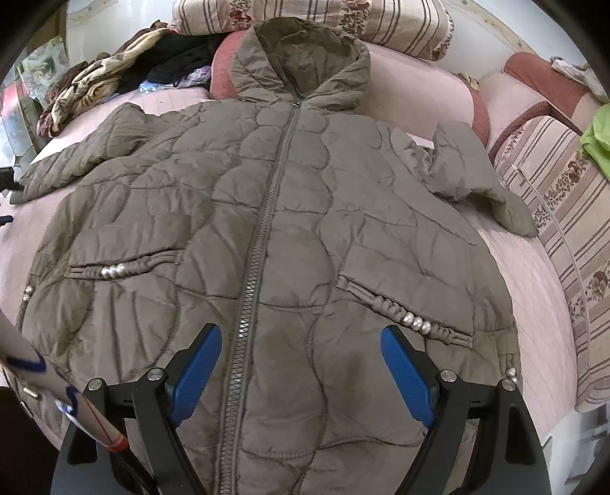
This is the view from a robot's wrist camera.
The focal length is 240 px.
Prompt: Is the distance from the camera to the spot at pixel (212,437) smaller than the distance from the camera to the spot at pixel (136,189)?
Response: yes

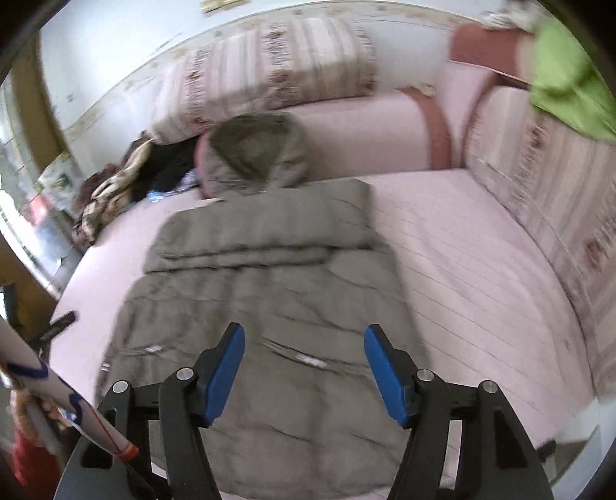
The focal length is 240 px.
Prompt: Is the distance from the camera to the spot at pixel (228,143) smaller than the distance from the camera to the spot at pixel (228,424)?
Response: no

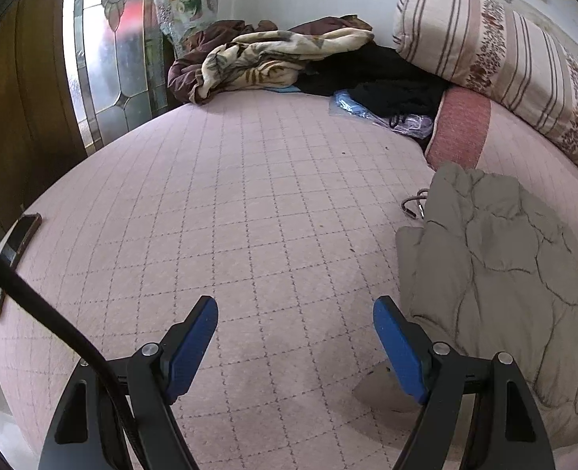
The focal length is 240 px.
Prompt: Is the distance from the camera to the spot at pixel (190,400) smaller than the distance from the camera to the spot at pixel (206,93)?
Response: yes

